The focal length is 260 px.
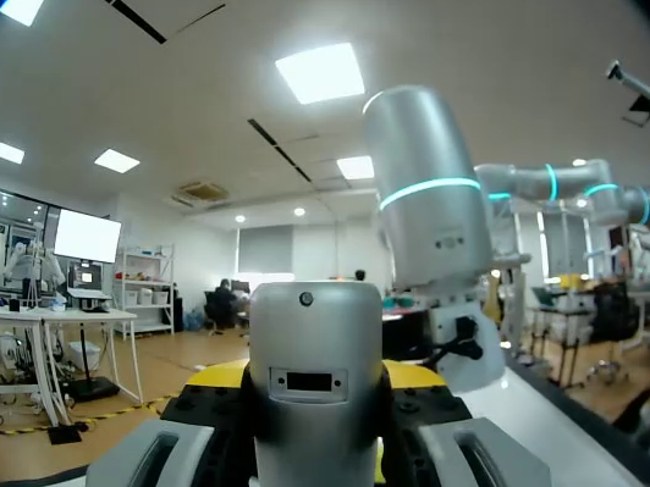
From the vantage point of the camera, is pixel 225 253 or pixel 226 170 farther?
pixel 225 253

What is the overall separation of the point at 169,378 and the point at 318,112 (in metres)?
3.073

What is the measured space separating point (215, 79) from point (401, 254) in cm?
230.2

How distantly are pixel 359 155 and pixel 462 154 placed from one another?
317.4 centimetres

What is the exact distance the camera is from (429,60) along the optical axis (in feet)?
5.114

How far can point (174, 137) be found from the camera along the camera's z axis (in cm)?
245.7

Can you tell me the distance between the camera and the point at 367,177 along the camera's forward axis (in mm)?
3851

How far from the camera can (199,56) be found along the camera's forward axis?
4.739 feet

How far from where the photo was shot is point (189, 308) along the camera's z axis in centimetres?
476.5

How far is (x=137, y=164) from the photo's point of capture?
2.843m

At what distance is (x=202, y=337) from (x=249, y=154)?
3.242m

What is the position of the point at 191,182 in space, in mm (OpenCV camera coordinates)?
(-2141, -997, 3692)

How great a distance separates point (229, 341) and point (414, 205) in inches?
179.21

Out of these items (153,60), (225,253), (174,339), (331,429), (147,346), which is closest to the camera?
(331,429)

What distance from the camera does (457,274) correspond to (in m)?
0.182

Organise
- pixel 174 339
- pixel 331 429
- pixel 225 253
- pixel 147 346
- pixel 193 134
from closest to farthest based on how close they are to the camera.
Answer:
pixel 331 429 → pixel 193 134 → pixel 147 346 → pixel 174 339 → pixel 225 253

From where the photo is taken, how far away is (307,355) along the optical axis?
0.075 metres

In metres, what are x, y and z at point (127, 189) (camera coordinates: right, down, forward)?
(-3.526, -0.999, 3.590)

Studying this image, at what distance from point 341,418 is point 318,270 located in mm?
5150

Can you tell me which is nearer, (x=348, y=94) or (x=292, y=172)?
(x=348, y=94)

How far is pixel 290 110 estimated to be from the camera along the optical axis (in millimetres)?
2289

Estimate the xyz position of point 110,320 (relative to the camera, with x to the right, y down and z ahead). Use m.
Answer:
(-1.410, 0.494, 1.213)

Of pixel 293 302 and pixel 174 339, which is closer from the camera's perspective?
pixel 293 302
